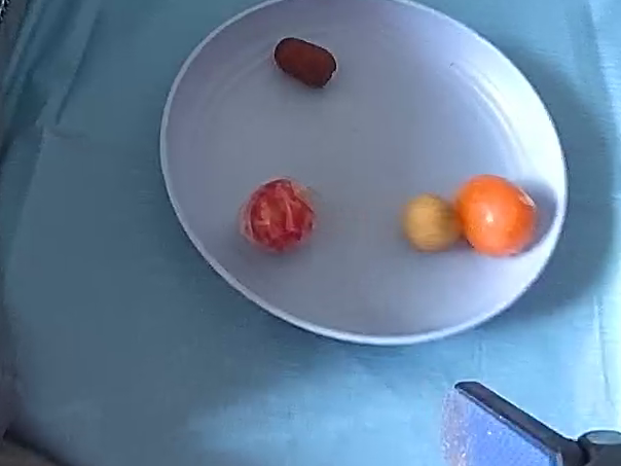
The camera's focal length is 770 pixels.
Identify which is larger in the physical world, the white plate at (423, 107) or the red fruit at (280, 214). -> The white plate
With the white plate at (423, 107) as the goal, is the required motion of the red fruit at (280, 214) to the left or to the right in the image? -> Right
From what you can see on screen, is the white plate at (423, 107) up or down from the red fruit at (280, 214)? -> Up
